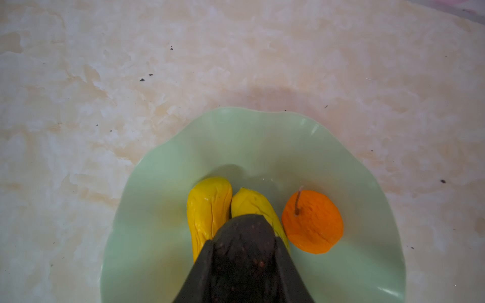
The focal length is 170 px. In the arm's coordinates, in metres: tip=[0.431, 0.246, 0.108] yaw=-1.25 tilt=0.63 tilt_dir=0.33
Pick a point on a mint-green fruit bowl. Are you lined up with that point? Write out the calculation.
Mint-green fruit bowl: at (273, 152)
Where the gripper would land if lowered straight down: (239, 248)
Gap right in the image ≈ 0.033 m
Gap up in the image ≈ 0.060 m
Image right, in the arm's axes = (cos(yaw), sin(yaw)) = (cos(-1.25), sin(-1.25)) = (0.315, -0.949)
Image up, in the arm's axes = (-sin(yaw), cos(yaw)) = (0.949, 0.315)
Move = gap right · image right + gap up · image up = 0.033 · (0.315, -0.949) + 0.060 · (0.949, 0.315) = (0.067, -0.012) m
New position = tip + move = (0.431, 0.246) + (0.067, -0.012) = (0.498, 0.234) m
Distance to move = √(0.067² + (-0.012)²) = 0.068 m
Lined up (within 0.02 m)? 0.068 ≥ 0.02, so no
